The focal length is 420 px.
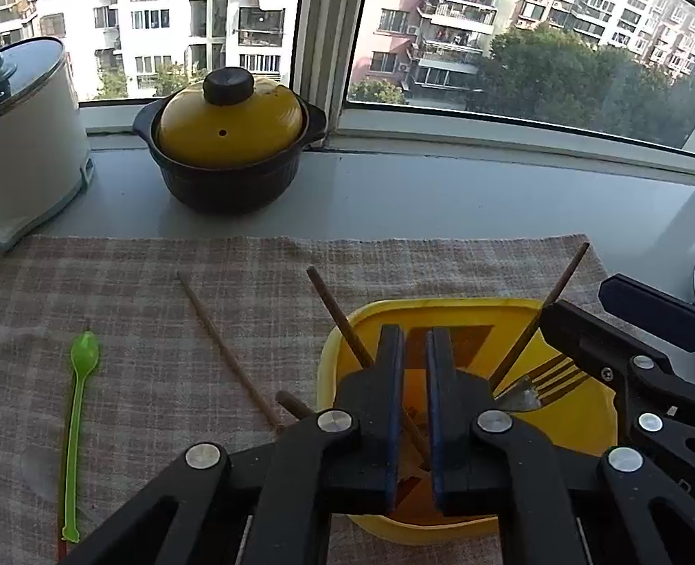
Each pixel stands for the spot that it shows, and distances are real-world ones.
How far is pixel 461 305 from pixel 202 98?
11.93 inches

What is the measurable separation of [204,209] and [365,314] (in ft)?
0.859

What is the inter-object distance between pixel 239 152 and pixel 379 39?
23.7cm

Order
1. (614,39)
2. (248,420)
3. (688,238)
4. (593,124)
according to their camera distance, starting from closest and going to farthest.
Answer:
(248,420) → (614,39) → (688,238) → (593,124)

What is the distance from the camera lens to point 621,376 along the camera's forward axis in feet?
0.378

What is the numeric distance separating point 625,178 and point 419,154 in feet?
1.175

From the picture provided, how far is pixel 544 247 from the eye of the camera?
0.434 m

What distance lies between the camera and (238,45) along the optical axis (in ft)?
1.417

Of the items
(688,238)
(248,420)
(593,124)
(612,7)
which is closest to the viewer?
(248,420)

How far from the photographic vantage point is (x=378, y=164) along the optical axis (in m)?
0.494

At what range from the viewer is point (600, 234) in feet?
1.539

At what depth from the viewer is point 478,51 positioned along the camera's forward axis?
460mm

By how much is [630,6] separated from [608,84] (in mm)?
136

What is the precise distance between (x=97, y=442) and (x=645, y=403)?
1.098ft

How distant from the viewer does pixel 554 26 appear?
424 millimetres

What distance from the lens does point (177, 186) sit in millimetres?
373

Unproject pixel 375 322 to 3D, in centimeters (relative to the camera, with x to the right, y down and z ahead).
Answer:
(1.3, 1.9, 20.4)

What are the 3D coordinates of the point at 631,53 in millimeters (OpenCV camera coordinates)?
(407, -329, 448)

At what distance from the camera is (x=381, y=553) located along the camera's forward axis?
24.9cm

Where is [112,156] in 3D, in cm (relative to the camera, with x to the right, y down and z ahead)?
(-29.4, -14.1, 44.6)

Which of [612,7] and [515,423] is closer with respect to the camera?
[515,423]

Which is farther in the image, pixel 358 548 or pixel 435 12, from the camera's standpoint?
pixel 435 12

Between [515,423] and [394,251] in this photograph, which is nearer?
[515,423]
